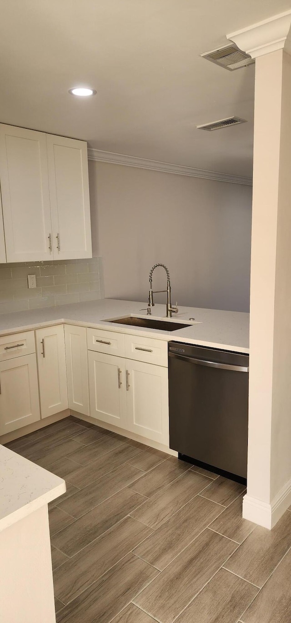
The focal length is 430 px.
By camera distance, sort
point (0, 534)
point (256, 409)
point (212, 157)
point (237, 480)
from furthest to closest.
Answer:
1. point (212, 157)
2. point (237, 480)
3. point (256, 409)
4. point (0, 534)

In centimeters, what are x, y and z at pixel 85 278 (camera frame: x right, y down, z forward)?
(-57, -31, 409)

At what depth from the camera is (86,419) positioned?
3492 millimetres

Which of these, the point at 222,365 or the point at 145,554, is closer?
the point at 145,554

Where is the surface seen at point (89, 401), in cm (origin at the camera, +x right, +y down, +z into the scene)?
(-43, 70, 333)

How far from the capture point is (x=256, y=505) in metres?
2.20

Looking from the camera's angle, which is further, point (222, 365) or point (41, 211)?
point (41, 211)

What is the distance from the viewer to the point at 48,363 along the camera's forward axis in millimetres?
3287

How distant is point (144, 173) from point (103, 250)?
39.8 inches

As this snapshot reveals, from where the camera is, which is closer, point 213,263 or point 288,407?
point 288,407

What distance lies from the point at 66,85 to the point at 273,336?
1741 millimetres

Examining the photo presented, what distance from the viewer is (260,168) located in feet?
6.37

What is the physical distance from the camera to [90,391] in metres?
3.31

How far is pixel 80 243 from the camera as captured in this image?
11.9 ft

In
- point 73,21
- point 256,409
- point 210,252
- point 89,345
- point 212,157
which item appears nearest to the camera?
point 73,21

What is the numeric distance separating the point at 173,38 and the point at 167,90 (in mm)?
601

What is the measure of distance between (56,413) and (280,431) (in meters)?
1.88

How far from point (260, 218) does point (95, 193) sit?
2407 mm

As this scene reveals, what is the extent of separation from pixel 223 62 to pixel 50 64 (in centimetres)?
84

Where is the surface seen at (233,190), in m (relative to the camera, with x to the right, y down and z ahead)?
(1.22, -1.68, 5.99)

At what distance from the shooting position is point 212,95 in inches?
103

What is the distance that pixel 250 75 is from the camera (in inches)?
89.4

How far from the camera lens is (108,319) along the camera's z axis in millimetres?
3234
